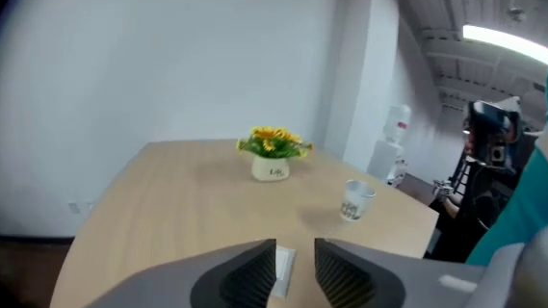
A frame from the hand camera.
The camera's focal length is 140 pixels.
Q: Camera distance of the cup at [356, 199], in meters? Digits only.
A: 0.310
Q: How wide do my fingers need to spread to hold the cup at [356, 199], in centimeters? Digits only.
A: 6.6
